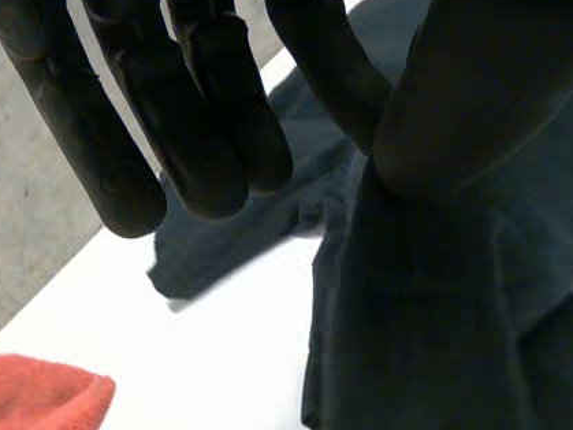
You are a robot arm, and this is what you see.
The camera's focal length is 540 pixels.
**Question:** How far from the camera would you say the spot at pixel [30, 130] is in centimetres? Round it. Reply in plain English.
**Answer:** From where the picture was taken, the spot at pixel [30, 130] is about 67cm away.

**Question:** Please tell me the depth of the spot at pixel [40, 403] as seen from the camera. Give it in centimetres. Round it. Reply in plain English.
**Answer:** The spot at pixel [40, 403] lies at roughly 35cm from the camera.

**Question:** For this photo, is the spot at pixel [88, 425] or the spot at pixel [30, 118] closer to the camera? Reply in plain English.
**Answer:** Comparing the spot at pixel [88, 425] with the spot at pixel [30, 118], the nearer to the camera is the spot at pixel [88, 425].

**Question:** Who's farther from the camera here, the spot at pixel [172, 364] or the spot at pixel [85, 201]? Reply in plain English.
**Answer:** From the camera's viewpoint, the farther of the spot at pixel [172, 364] and the spot at pixel [85, 201] is the spot at pixel [85, 201].

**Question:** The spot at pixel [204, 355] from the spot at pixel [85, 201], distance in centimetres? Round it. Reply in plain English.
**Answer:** The distance from the spot at pixel [204, 355] to the spot at pixel [85, 201] is 44cm.

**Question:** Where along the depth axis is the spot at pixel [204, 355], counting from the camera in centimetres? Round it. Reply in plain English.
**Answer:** Seen from the camera, the spot at pixel [204, 355] lies at a depth of 35cm.

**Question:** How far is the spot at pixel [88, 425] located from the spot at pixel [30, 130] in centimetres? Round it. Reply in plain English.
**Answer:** A straight line from the spot at pixel [88, 425] to the spot at pixel [30, 130] would be 45cm long.

